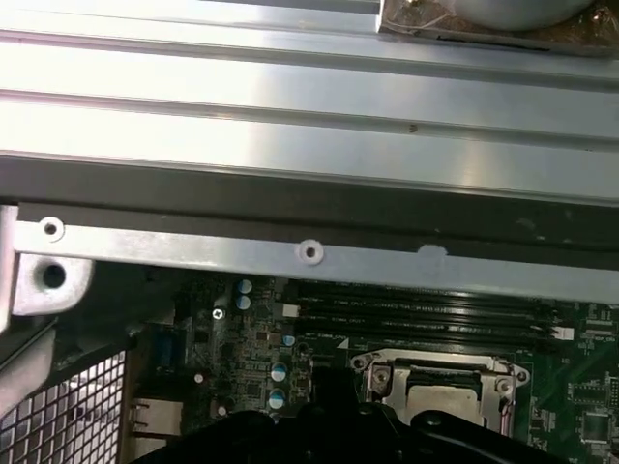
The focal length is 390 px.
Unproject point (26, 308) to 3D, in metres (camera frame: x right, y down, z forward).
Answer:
(-0.055, 0.014, 0.074)

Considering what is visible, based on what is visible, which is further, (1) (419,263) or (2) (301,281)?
(2) (301,281)

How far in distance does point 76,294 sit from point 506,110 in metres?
0.265

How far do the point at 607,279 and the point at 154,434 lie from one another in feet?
0.653

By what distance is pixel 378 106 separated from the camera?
249 millimetres

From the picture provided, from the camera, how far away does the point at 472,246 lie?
73 mm

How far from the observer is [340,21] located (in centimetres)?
25.2

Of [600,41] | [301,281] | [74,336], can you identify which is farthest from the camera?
[600,41]

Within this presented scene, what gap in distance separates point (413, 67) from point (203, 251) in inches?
9.02

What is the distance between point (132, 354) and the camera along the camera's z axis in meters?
0.188

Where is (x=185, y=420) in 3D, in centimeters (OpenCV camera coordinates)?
(-6.2, 9.4, 19.5)

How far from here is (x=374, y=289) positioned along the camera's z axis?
21.9 centimetres

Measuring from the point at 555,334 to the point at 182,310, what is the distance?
0.670 ft

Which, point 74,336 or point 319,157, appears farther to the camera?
point 319,157

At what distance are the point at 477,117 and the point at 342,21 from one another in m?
0.109

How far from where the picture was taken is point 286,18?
0.824ft

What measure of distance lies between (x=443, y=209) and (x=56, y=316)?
3.46 inches

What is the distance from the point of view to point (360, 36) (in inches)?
9.88

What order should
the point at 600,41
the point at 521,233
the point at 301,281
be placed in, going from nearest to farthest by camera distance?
the point at 521,233 < the point at 301,281 < the point at 600,41

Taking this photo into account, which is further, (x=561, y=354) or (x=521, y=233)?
(x=561, y=354)

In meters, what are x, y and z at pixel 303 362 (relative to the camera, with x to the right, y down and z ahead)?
(-0.002, 0.072, 0.218)

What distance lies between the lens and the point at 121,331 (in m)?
0.138

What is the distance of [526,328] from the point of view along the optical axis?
0.711 feet
